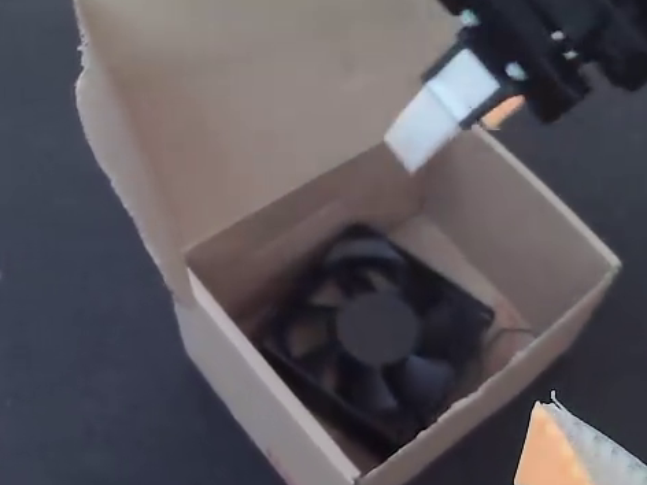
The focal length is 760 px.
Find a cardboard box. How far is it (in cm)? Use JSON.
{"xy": [246, 81], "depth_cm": 32.7}
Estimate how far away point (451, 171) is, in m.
0.409
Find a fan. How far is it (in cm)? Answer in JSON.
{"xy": [374, 337], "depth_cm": 34.8}
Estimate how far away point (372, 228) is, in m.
0.411
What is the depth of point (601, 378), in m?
0.392
